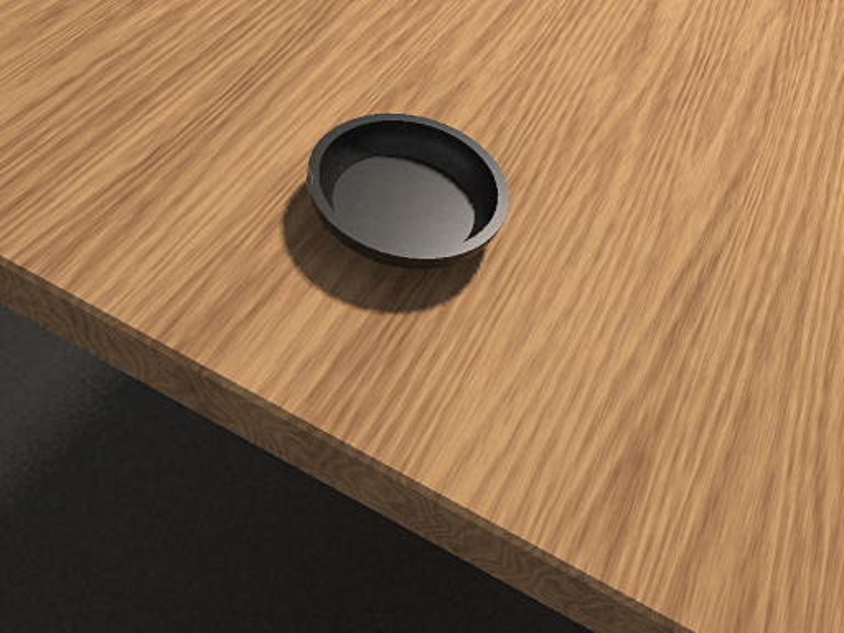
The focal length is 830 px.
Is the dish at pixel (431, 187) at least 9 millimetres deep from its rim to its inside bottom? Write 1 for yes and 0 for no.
1

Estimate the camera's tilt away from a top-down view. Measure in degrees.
39

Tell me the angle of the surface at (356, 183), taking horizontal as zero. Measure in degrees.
0

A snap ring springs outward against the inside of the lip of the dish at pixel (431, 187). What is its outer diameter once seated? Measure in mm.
66

